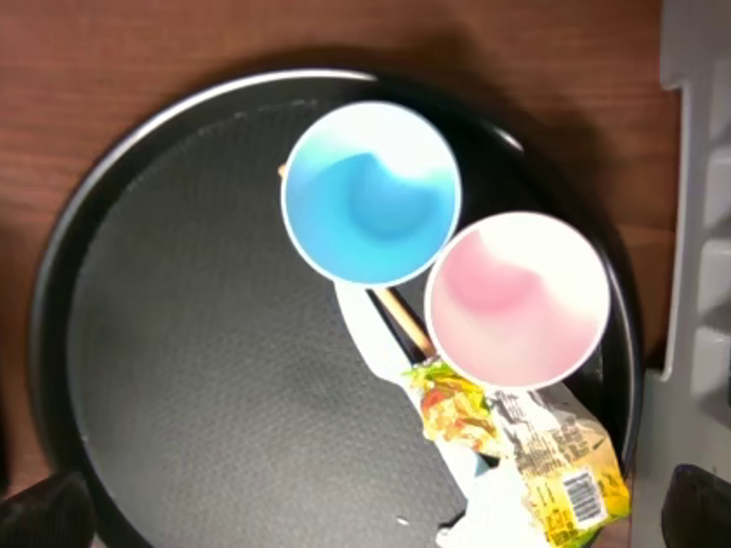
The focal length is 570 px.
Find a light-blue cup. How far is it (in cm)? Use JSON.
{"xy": [372, 196], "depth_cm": 31.2}
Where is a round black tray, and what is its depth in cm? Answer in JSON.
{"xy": [271, 488], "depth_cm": 35.7}
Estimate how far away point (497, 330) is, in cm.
24.9
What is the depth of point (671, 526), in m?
0.093
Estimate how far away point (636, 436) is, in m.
0.308
